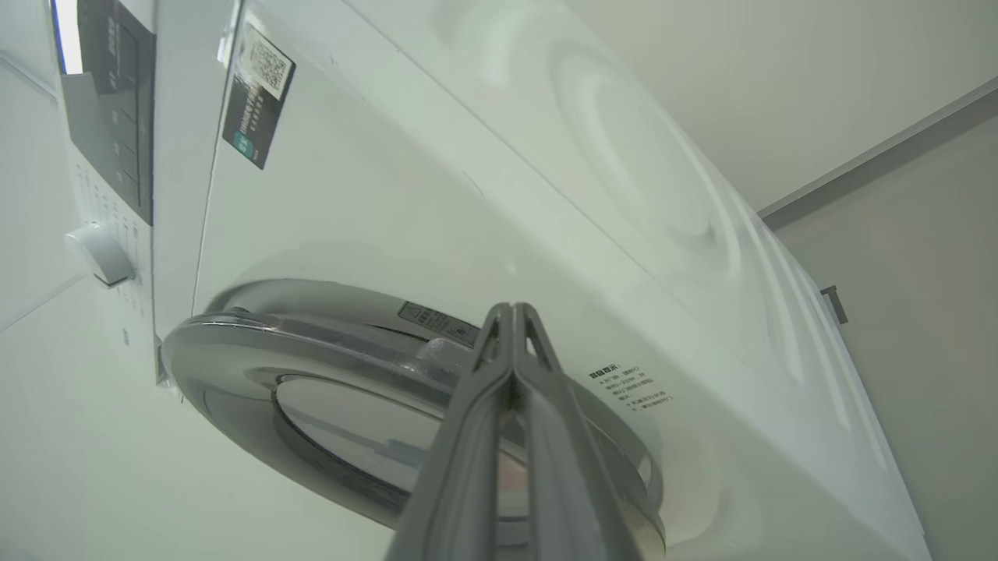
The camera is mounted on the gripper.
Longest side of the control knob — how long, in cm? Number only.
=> 5.0
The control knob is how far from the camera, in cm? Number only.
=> 29.3
